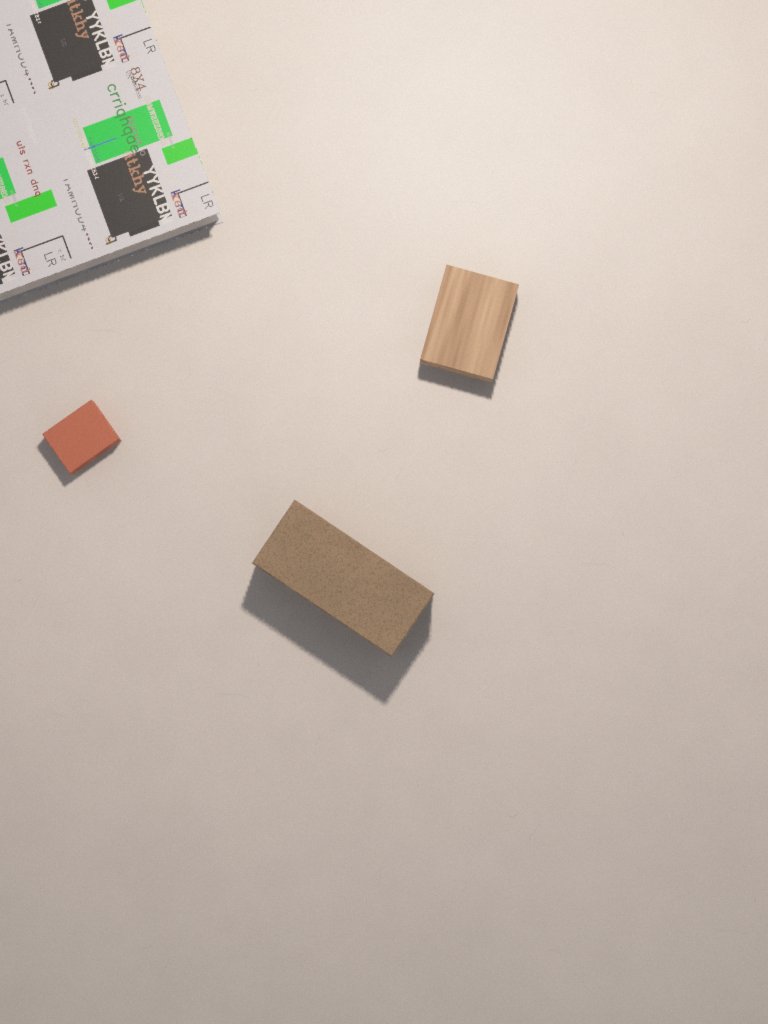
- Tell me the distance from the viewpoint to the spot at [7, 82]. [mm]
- about 1055 mm
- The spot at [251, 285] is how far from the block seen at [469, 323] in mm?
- about 114 mm
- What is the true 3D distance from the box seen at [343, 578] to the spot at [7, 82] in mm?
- about 299 mm
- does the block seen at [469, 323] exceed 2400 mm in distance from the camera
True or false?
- false
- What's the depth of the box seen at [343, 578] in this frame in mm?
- about 1036 mm
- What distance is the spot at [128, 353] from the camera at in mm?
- about 1077 mm
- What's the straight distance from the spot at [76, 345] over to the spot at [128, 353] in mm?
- about 27 mm
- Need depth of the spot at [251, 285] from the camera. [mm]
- about 1078 mm
